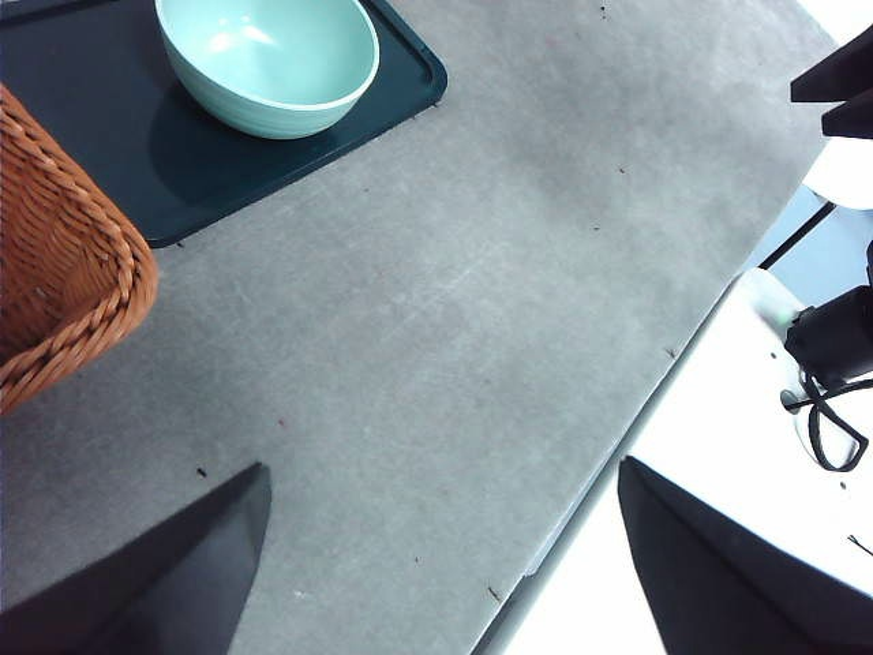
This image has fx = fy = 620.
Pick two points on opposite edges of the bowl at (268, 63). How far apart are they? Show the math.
Real size ≈ 10.8 cm
Opposite edges: (175, 70), (377, 70)
Apparent size = 377 - 175 = 202 px
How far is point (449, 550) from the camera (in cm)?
32.2
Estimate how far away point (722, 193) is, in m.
0.554
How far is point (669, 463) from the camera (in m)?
0.406
